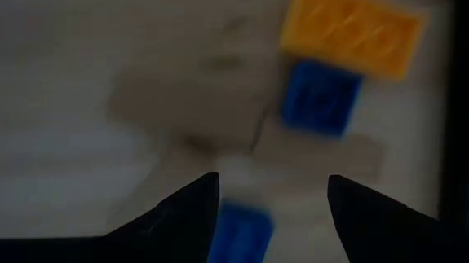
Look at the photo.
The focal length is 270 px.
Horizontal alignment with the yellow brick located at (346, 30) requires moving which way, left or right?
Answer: right
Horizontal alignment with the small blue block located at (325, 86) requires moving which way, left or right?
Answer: right
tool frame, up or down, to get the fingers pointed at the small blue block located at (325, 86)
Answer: up
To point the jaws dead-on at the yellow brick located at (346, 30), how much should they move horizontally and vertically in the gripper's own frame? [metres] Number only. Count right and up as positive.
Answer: 0.035, 0.059
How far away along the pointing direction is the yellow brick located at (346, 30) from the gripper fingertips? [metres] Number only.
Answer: 0.042
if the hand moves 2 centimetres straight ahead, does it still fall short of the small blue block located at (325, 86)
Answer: Yes.
